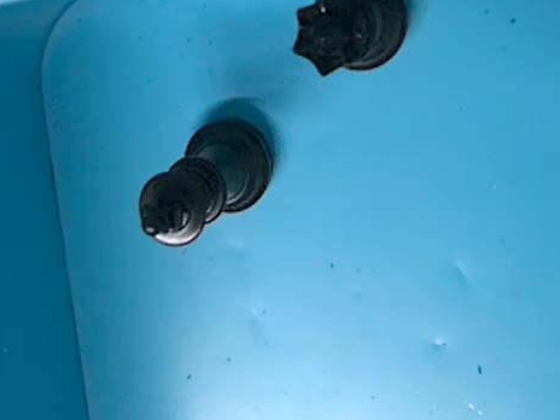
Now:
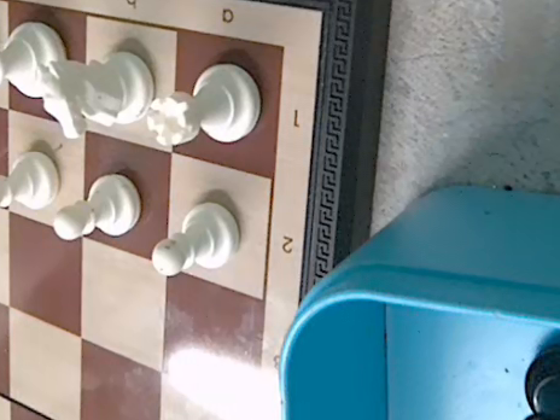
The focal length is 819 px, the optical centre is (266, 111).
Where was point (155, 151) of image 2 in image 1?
out of view
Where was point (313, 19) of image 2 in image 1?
out of view
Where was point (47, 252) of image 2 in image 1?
out of view
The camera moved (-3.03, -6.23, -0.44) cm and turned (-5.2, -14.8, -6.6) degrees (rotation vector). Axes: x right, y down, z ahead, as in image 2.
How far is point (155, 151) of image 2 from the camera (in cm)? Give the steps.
Same point in image 1: out of view, so can't triangulate
Estimated depth: about 22.3 cm
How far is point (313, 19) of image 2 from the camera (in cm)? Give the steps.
Same point in image 1: out of view, so can't triangulate
Estimated depth: about 19.2 cm
